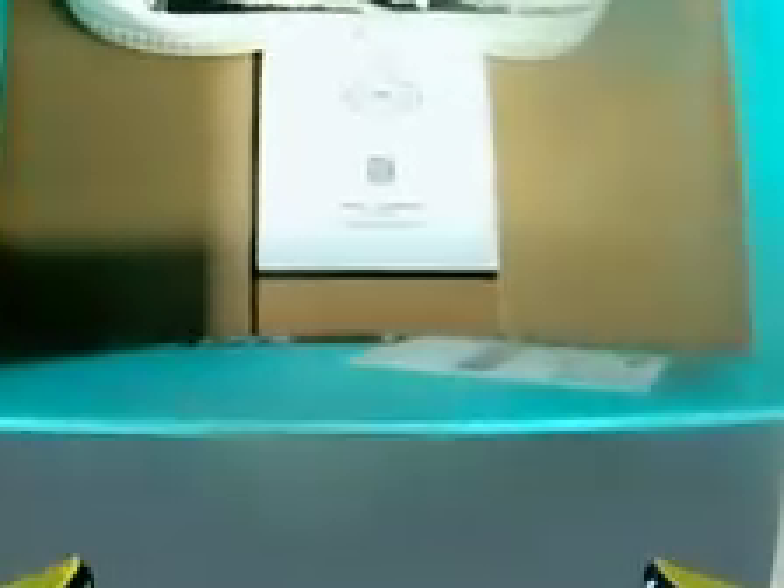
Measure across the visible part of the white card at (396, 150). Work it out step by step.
True span ≈ 10.9 cm
Opposite edges: (260, 150), (488, 150)
Apparent span = 488 - 260 = 228 px
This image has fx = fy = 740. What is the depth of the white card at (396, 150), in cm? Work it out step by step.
Depth = focal length * true span / apparent span = 740 * 10.9 / 228 = 35.4 cm
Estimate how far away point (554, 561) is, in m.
0.353
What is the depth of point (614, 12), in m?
0.345
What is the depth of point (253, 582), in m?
0.350
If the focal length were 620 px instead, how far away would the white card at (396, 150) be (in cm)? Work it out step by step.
Depth = focal length * true span / apparent span = 620 * 10.9 / 228 = 29.6 cm
